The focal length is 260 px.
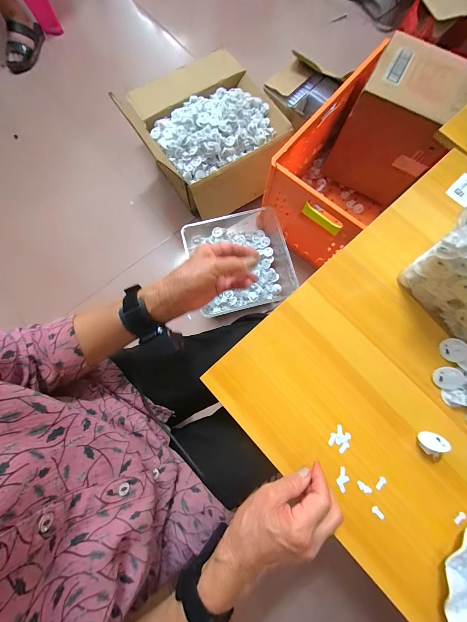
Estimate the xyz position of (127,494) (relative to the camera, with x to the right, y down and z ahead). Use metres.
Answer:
(-0.118, 0.203, 0.283)

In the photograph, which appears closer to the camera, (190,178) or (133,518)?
(133,518)

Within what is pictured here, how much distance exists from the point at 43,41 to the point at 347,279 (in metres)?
1.837

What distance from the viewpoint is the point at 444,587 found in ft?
1.036

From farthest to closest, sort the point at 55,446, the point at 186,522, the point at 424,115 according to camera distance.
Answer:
the point at 424,115, the point at 186,522, the point at 55,446

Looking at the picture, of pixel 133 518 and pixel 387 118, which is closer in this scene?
pixel 133 518

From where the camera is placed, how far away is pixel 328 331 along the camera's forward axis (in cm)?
39.3

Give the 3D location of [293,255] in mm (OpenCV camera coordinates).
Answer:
(216, -201, 943)

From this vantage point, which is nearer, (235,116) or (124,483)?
(124,483)

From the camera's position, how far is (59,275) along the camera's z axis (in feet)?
4.862

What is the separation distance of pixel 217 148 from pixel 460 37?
0.964 m

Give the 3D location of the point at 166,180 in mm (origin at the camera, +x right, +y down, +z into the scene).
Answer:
(-259, -501, 990)

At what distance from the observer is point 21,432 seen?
22.0cm

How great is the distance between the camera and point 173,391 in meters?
0.394

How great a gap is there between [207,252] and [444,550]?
1.561 ft

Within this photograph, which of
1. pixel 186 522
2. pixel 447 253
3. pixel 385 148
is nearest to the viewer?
pixel 447 253

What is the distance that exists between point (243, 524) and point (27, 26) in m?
1.929

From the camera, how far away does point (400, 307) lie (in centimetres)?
40.7

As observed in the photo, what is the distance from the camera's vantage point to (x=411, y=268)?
0.377m

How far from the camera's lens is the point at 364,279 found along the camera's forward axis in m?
0.413

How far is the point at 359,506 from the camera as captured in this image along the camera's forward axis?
1.114 feet

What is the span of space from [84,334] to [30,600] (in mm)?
234

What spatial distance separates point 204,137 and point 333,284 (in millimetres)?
682
